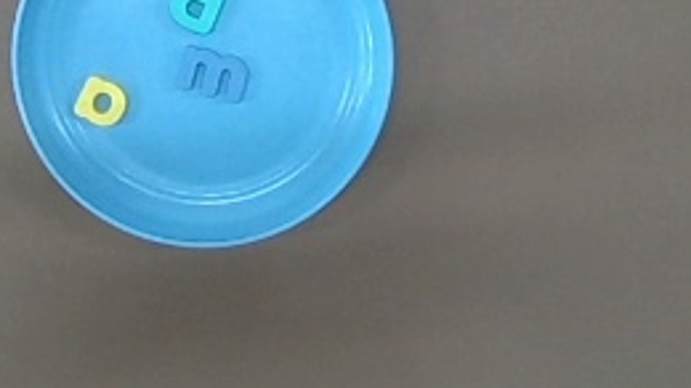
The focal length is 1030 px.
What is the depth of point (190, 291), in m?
0.577
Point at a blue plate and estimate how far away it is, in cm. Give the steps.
Pixel: (203, 59)
Opposite edges: (14, 59), (392, 59)
Apparent size = 392 - 14 = 378 px
True size ≈ 19.6 cm
Distance = focal length * true size / apparent size = 1030 * 19.6 / 378 = 53.4 cm
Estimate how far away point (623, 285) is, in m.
0.582
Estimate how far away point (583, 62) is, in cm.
56.3
